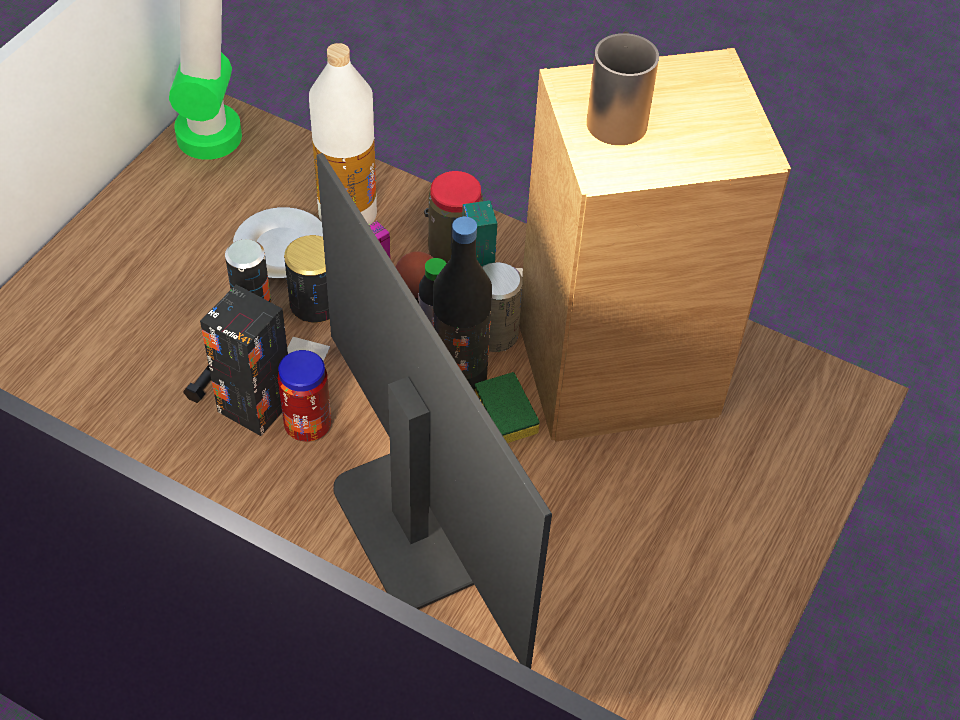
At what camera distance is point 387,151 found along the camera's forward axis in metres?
3.160

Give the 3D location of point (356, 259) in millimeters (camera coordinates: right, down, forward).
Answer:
(-142, -116, 1641)

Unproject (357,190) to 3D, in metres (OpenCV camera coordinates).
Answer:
(-0.177, -0.245, 2.058)

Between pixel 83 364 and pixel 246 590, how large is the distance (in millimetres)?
626

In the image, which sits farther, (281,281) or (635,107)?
(281,281)

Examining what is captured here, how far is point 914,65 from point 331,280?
6.921 feet

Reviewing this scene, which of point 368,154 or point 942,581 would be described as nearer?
point 368,154

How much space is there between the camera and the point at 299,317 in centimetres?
201.1

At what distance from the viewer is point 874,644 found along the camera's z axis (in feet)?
8.056

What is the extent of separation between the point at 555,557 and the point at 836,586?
36.10 inches

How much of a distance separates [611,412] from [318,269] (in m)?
0.441

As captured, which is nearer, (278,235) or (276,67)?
(278,235)

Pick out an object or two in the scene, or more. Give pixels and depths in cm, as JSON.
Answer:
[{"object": "sponge", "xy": [508, 406], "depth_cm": 190.3}, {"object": "box", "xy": [245, 357], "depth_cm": 176.3}]

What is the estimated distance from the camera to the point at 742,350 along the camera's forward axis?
2.010 m

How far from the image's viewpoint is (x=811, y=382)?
1979 mm

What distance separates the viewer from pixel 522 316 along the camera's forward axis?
1990 millimetres

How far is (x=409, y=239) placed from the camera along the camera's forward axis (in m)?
2.120

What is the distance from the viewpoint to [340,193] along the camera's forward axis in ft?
5.256
